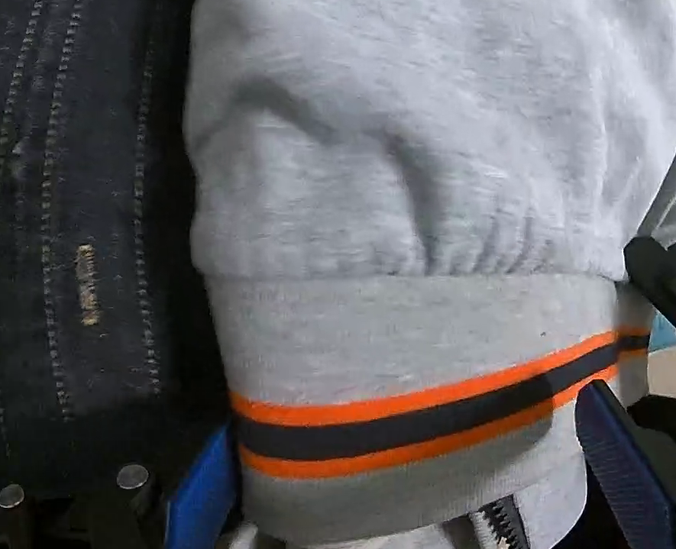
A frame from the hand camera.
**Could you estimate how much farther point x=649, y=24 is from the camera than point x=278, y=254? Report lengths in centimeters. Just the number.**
2.2

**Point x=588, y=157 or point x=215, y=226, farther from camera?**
point x=588, y=157

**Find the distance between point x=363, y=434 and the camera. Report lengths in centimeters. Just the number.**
9.5

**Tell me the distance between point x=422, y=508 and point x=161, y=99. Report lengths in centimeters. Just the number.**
12.1

